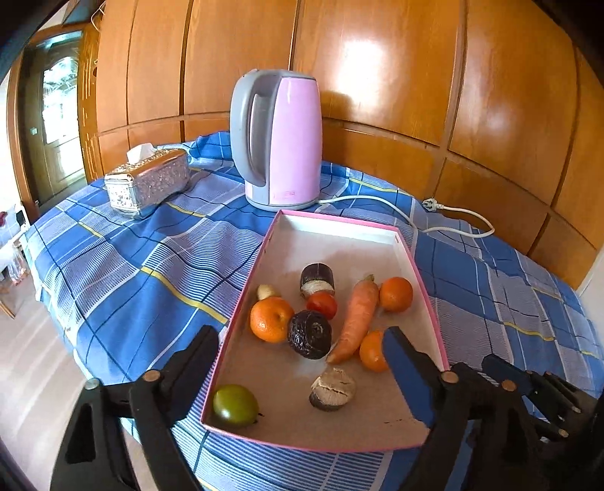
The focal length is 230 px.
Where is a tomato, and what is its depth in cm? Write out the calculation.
Position in the image: (321, 302)
Endpoints: (309, 296), (337, 310)
Span in the image = √((337 - 309)² + (310 - 296)²) = 31 px
True span ≈ 2.9 cm
Distance from the camera = focal length × true span / span in the image = 230 × 2.9 / 31 = 21.5 cm
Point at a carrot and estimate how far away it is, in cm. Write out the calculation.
Position in the image: (363, 300)
Endpoints: (345, 317), (369, 326)
Span in the image = √((369 - 345)² + (326 - 317)²) = 26 px
True span ≈ 2.4 cm
Distance from the camera = focal length × true span / span in the image = 230 × 2.4 / 26 = 21.2 cm
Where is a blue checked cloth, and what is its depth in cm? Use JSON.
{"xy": [128, 292], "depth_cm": 22.5}
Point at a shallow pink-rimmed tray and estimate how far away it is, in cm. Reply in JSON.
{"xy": [376, 422], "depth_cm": 14.6}
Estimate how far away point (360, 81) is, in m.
0.391
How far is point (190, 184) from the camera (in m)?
0.479
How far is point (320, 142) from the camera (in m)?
0.364
